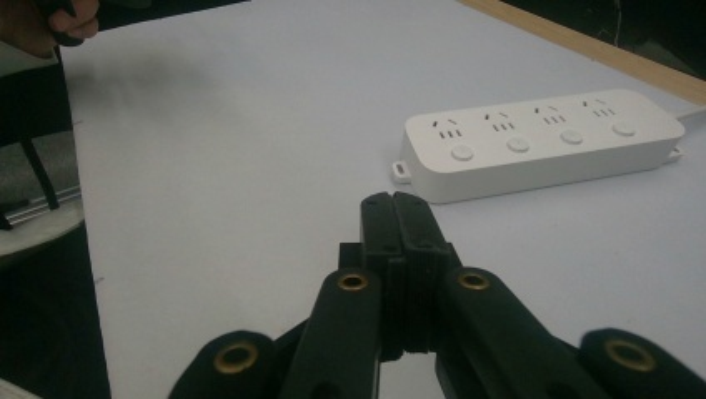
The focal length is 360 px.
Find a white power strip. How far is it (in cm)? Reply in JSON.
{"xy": [507, 148], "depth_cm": 25.2}
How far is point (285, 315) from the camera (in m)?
0.204
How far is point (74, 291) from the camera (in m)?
0.234
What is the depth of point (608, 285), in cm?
21.4
